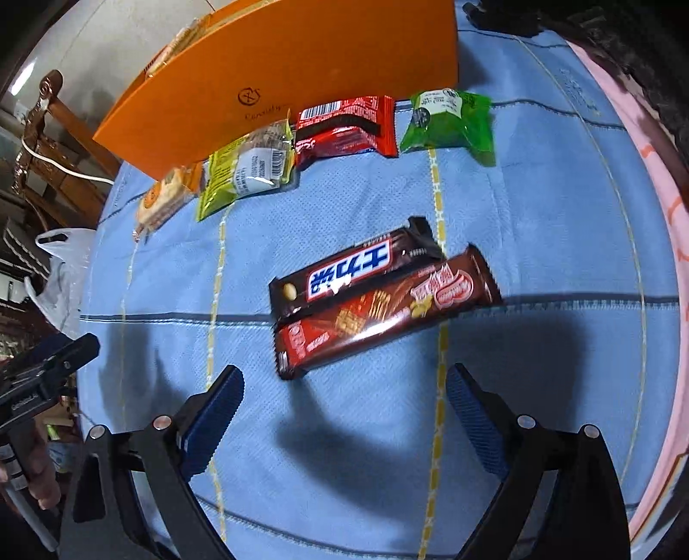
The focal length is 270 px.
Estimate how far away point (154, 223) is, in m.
0.218
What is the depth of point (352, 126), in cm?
15.3
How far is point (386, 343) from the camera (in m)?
0.136
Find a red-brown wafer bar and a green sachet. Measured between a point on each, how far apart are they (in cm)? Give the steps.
Red-brown wafer bar: at (441, 290), depth ≈ 12.4 cm
Green sachet: at (448, 117), depth ≈ 12.8 cm
Difference in the image plane ≈ 10.7 cm
Depth difference = 12.8 - 12.4 = 0.4 cm
Distance = √(difference in the image plane² + depth difference²) = √(10.7² + 0.4²) = 10.7 cm
